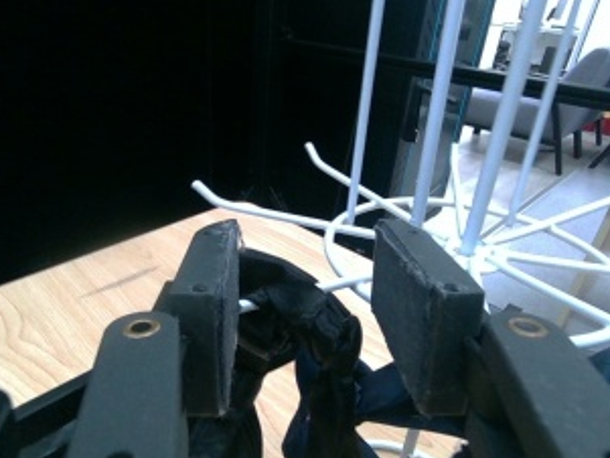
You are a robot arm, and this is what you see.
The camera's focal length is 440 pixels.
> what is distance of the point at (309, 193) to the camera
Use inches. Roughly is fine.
around 60 inches
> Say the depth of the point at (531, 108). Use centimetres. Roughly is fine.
around 281 centimetres
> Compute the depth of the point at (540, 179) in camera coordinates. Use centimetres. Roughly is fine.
around 278 centimetres
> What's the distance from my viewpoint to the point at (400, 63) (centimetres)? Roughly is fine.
around 115 centimetres
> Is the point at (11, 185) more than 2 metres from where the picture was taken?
no
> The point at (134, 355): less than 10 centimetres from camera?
yes
